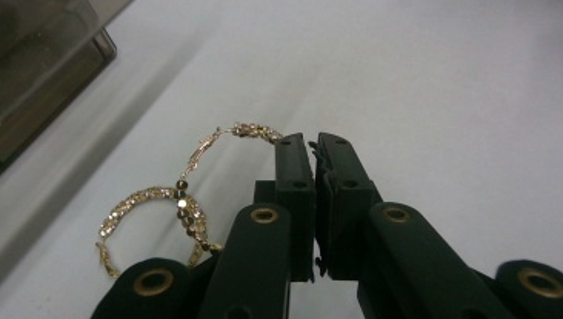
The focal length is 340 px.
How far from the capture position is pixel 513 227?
132 mm

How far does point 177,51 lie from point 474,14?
0.564ft

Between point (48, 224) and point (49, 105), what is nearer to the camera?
point (48, 224)

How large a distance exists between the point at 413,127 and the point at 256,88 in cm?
7.9

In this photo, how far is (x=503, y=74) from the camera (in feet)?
0.551

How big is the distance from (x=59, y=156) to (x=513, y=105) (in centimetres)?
21.9

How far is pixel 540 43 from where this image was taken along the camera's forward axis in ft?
0.578

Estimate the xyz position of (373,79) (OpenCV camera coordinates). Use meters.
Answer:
(0.047, -0.041, 0.171)

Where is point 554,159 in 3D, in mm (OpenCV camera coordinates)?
(118, 0, 145)

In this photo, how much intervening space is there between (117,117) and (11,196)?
5.8cm

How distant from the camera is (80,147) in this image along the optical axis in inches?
6.34

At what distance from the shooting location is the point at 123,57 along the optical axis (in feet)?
0.621

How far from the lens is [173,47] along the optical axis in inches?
7.52

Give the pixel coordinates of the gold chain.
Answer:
(176,204)

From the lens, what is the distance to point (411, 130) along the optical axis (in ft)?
0.511

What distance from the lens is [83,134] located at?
16.5 cm

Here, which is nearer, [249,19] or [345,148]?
[345,148]

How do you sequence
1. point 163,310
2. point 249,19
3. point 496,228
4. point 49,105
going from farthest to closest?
point 249,19 > point 49,105 > point 496,228 > point 163,310
